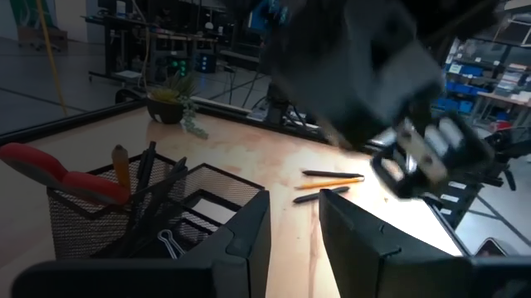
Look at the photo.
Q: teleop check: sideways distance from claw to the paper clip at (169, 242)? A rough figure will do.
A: From here, 10 centimeters to the left.
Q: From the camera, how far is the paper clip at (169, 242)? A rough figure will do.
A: 25 centimeters or so.
